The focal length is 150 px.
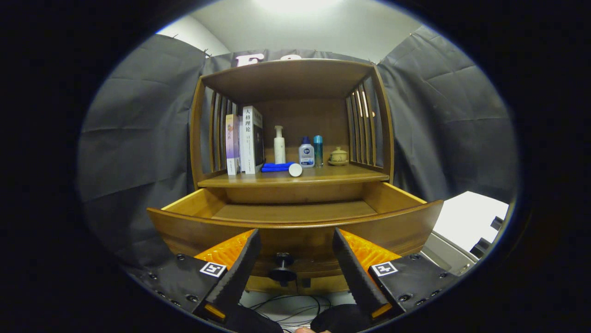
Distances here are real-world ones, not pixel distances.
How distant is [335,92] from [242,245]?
0.69m

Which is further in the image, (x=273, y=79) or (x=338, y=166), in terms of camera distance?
(x=338, y=166)

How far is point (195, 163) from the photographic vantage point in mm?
362

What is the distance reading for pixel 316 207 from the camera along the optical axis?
453 mm

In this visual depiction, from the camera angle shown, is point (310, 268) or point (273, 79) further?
point (273, 79)

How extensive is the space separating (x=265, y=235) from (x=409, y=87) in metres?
1.50

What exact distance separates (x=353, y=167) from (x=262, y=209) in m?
0.37

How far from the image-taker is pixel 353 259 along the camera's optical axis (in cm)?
8.5

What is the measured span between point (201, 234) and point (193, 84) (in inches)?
51.76

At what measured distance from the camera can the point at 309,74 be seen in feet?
1.33

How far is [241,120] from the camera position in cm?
50.4

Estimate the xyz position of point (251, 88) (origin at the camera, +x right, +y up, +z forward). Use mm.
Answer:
(-183, 375, 477)

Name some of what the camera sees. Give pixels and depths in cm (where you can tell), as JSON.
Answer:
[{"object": "pulled-out brown wooden drawer", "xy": [295, 226], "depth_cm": 15.4}, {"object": "wooden countertop", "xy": [342, 175]}]

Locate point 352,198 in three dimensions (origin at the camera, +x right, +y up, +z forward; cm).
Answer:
(18.5, -10.0, 49.2)

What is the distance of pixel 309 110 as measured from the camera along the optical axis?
661mm

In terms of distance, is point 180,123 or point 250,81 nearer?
point 250,81

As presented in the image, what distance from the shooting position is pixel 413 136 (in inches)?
33.32

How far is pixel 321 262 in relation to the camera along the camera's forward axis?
6.34 inches
